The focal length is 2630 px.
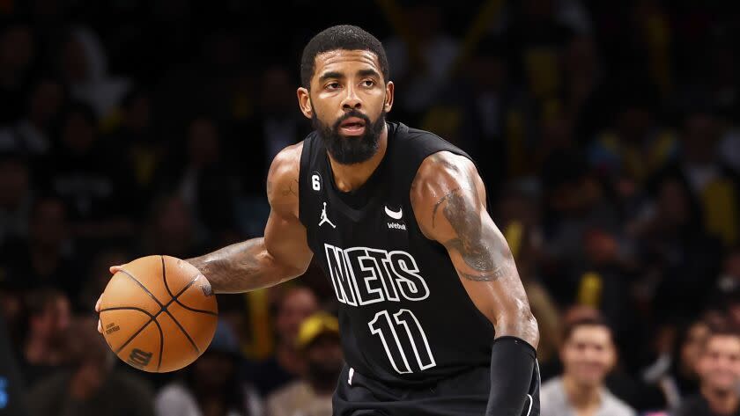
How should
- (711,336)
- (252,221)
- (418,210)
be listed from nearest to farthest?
1. (418,210)
2. (711,336)
3. (252,221)

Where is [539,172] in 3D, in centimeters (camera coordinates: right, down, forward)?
(119, -25, 1852)

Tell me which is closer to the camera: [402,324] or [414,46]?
[402,324]

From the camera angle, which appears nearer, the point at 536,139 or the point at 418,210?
the point at 418,210

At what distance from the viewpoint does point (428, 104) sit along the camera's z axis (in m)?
19.2

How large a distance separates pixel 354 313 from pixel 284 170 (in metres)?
0.69

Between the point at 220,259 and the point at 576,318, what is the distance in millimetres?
4891

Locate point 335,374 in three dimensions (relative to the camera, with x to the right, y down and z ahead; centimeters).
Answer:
(-18, 88, 1390)

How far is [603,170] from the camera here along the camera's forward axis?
59.8 feet

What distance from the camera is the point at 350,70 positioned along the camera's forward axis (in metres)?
7.85

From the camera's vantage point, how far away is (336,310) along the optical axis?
51.2 feet

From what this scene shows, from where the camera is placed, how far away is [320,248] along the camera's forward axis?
856cm

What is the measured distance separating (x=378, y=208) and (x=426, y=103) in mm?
11181

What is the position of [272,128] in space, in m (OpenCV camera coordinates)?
(-0.65, -0.53, 17.69)

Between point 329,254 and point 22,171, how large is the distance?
7804mm

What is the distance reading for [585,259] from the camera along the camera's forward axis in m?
16.9

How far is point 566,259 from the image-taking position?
56.3ft

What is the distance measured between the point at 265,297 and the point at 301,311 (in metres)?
0.99

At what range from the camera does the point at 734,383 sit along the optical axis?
44.1 ft

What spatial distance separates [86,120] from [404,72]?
11.1ft

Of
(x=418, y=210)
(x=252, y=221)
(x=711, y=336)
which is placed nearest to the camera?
(x=418, y=210)

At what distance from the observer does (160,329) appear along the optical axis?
8.67 meters
